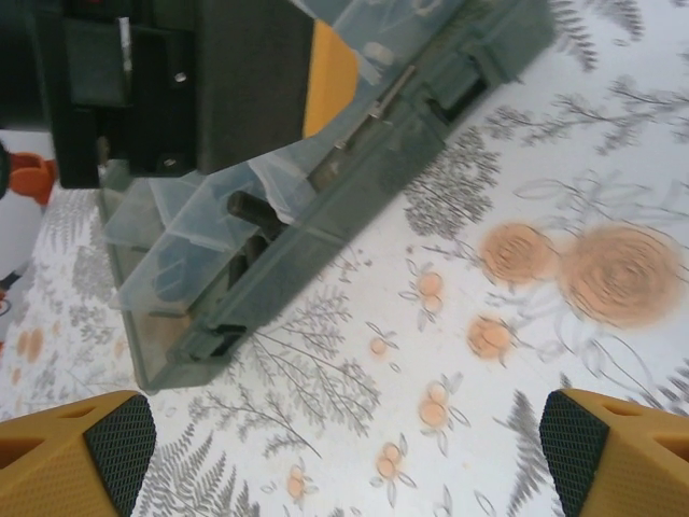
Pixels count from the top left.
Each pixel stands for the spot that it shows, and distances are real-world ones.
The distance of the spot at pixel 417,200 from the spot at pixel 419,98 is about 58 millimeters.
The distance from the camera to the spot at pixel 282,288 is 241 millimeters.
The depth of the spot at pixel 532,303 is 182 millimeters.
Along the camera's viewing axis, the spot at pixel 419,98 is 183 millimeters out.
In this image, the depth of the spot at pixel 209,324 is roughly 232 millimeters.
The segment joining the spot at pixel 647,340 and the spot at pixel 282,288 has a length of 171 millimeters.
